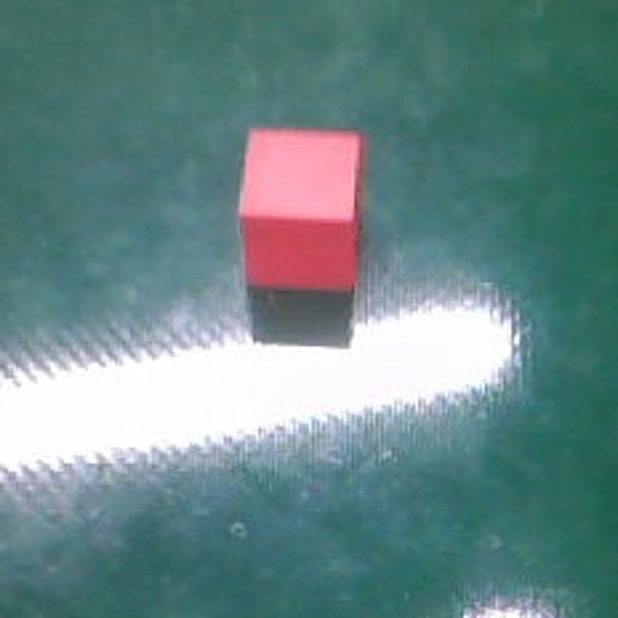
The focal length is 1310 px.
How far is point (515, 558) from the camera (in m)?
0.37
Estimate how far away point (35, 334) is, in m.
0.41
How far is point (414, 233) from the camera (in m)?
0.43
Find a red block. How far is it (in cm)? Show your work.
Position in the image: (299, 201)
Edges: (296, 288), (304, 132)
Apparent size = sqrt((304 - 296)^2 + (288 - 132)^2) = 156 px
Physical size: about 4.8 cm
Distance = focal length * physical size / apparent size = 1310 * 4.8 / 156 = 40.3 cm
